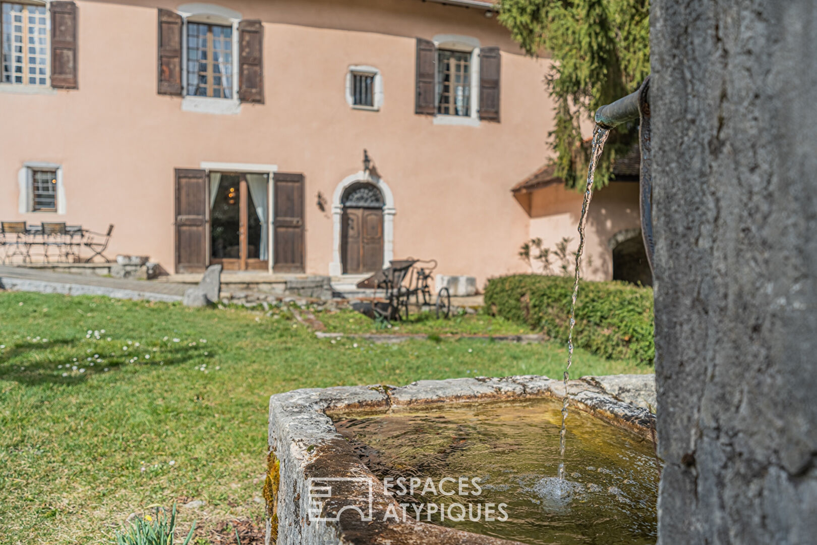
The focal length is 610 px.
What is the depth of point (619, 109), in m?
1.535
